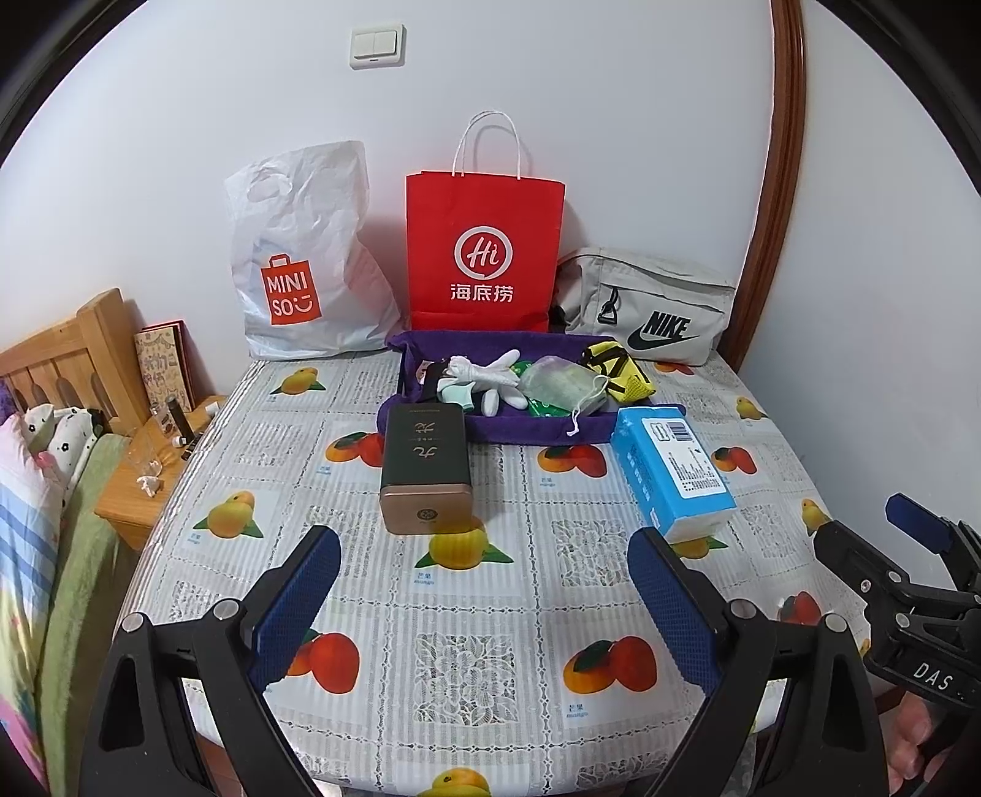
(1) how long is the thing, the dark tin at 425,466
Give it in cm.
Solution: 13.4 centimeters
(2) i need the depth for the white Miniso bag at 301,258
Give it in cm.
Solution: 41.4 centimeters
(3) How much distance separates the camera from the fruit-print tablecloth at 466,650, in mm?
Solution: 262 millimeters
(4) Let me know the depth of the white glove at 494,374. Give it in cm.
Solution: 44.6 centimeters
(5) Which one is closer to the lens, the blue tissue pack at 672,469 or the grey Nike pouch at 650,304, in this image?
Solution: The blue tissue pack
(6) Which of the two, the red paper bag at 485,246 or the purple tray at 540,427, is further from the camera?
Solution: The red paper bag
